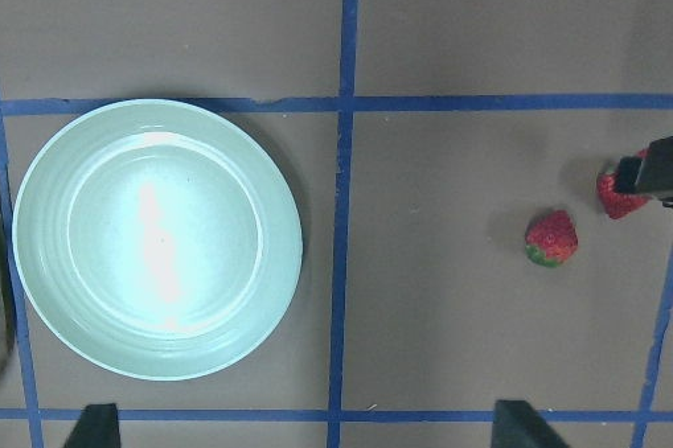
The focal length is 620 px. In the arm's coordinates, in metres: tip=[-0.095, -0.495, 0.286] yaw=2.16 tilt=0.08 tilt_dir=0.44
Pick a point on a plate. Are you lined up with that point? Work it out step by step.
Plate: at (158, 239)
Going straight down, the gripper lands at: (290, 210)
Error right in the image ≈ -0.093 m
Error up in the image ≈ -0.022 m
Image right, in the arm's axes = (cos(yaw), sin(yaw)) = (cos(2.16), sin(2.16)) = (-0.556, 0.831)
Image up, in the arm's axes = (-sin(yaw), cos(yaw)) = (-0.831, -0.556)
Move = error right × image right + error up × image up = -0.093 × (-0.556, 0.831) + (-0.022) × (-0.831, -0.556) = (0.070, -0.065) m
Goal = tip + move = (-0.095, -0.495) + (0.070, -0.065) = (-0.025, -0.560) m
Distance to move = √(0.070² + (-0.065)²) = 0.096 m
Lined up (within 0.02 m)? 0.096 ≥ 0.02, so no
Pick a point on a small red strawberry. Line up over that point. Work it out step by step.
Small red strawberry: at (550, 237)
Going straight down, the gripper lands at: (290, 210)
Error right in the image ≈ 0.172 m
Error up in the image ≈ -0.019 m
Image right, in the arm's axes = (cos(yaw), sin(yaw)) = (cos(2.16), sin(2.16)) = (-0.556, 0.831)
Image up, in the arm's axes = (-sin(yaw), cos(yaw)) = (-0.831, -0.556)
Move = error right × image right + error up × image up = 0.172 × (-0.556, 0.831) + (-0.019) × (-0.831, -0.556) = (-0.080, 0.153) m
Goal = tip + move = (-0.095, -0.495) + (-0.080, 0.153) = (-0.175, -0.342) m
Distance to move = √((-0.080)² + 0.153²) = 0.173 m
Lined up before the move (within 0.02 m)? 0.173 ≥ 0.02, so no
